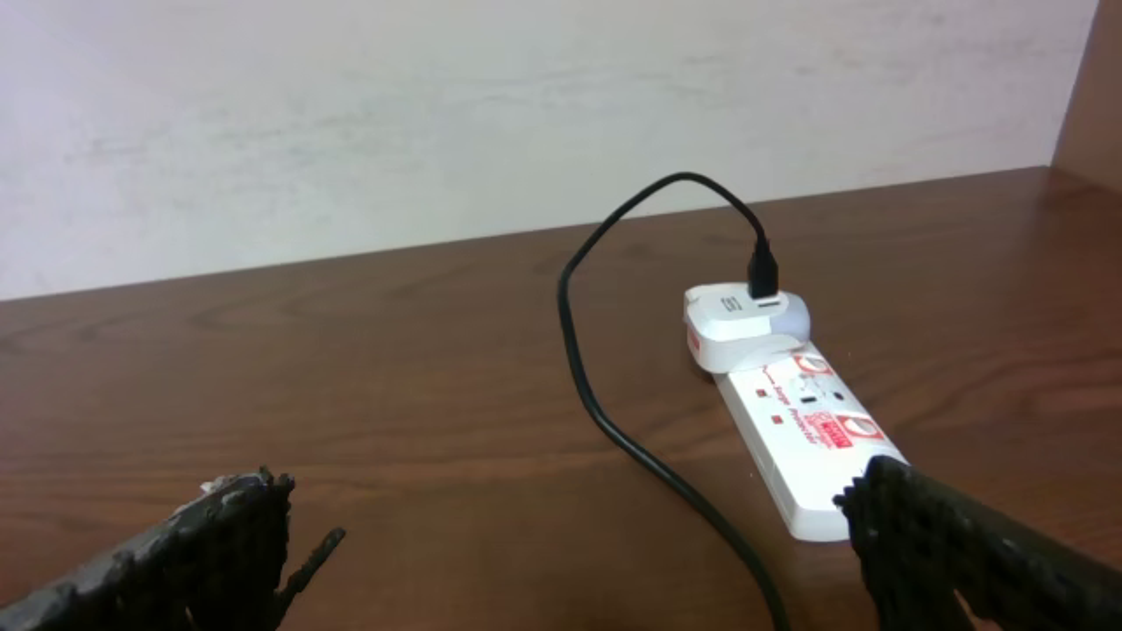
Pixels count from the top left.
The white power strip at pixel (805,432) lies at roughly 29.6 cm from the camera.
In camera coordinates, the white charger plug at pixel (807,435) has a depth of 29.3 cm.
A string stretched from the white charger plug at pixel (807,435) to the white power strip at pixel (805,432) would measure 0.3 cm.
